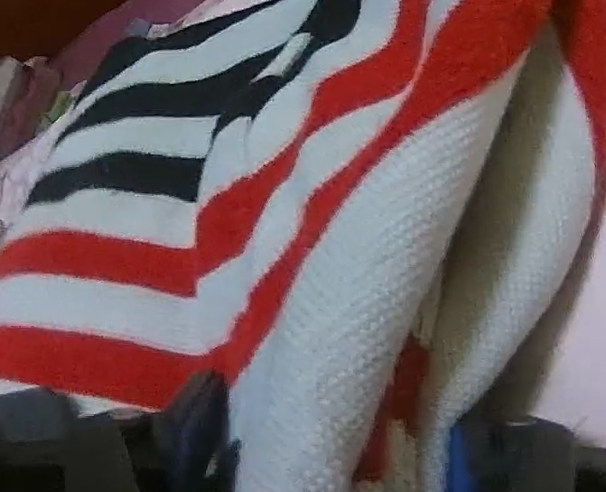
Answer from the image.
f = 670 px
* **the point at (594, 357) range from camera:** 14.4 cm.
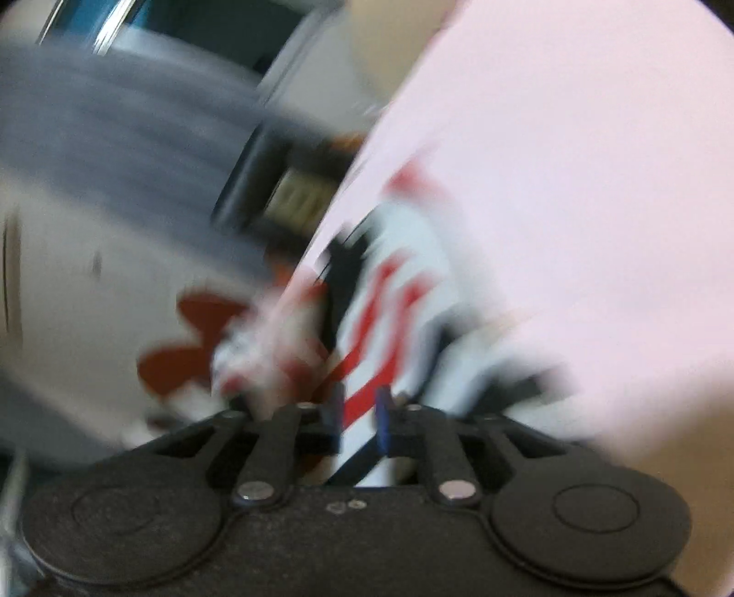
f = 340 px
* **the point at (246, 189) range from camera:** 125.4 cm.
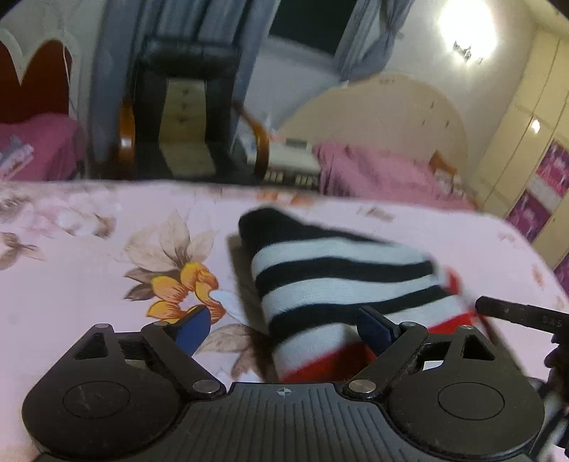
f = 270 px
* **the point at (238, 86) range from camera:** 109.0 cm.
